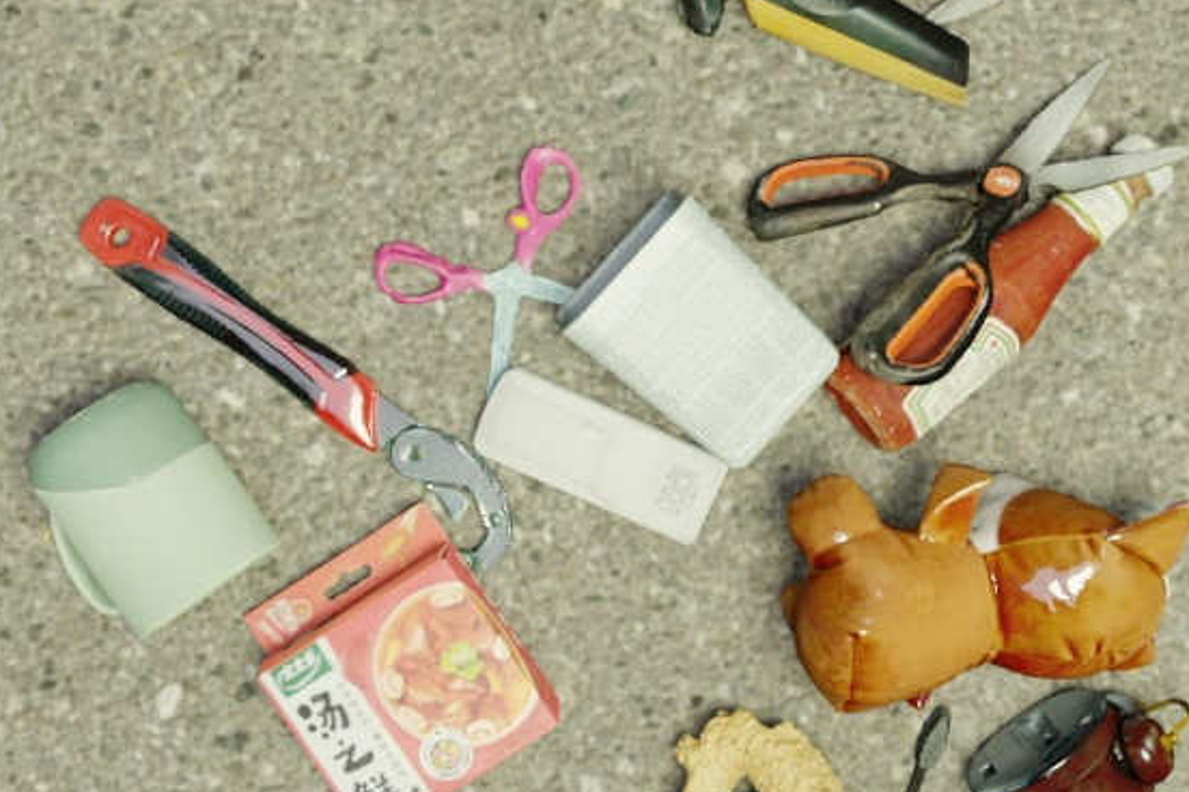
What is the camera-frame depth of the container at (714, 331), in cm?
97.1
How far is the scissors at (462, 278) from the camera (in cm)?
100.9
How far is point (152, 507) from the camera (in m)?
0.937
